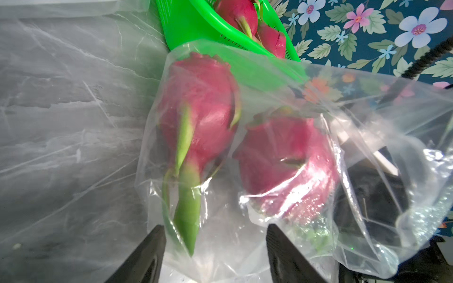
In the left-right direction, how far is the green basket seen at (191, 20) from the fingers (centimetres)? Maybe 3.4 cm to the left.
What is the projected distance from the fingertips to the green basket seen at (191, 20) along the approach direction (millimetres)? Still 174 mm.
